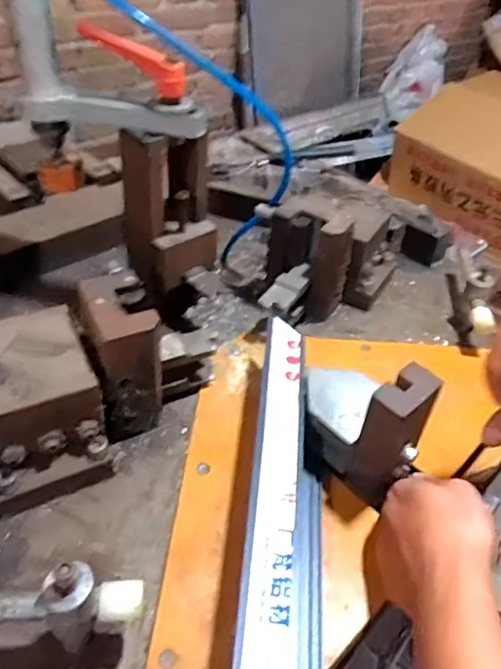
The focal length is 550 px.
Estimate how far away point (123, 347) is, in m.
0.46
